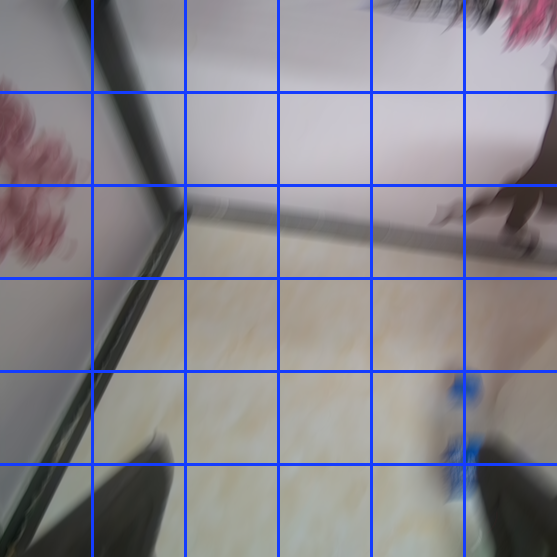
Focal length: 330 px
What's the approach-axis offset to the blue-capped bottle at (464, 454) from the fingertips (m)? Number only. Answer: 0.145
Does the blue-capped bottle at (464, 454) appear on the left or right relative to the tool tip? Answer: right
